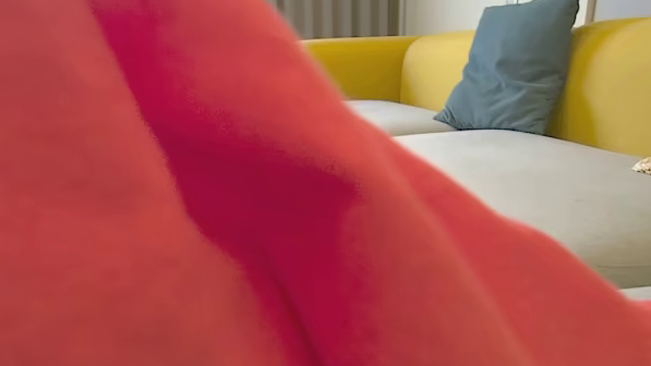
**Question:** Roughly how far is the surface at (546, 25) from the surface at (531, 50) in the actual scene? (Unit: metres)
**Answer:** 0.08

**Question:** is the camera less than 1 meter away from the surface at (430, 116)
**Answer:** Nope

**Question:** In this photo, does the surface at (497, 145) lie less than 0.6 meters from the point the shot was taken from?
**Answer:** Nope

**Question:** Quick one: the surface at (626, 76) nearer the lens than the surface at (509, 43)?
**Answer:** Yep

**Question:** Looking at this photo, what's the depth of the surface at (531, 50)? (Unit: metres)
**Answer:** 1.63

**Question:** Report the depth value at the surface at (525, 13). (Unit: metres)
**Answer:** 1.68

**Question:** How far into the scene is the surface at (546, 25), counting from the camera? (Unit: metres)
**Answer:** 1.62

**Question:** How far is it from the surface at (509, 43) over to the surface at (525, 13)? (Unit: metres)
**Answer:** 0.09

